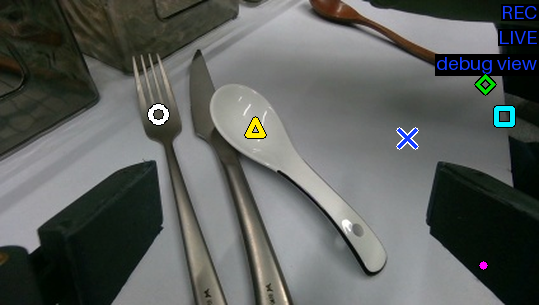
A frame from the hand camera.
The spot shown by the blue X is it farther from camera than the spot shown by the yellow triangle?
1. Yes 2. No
1
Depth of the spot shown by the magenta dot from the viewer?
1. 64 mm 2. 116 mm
1
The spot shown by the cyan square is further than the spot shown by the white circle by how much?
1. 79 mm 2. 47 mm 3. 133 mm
2
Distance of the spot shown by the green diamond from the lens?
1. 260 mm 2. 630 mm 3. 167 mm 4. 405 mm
1
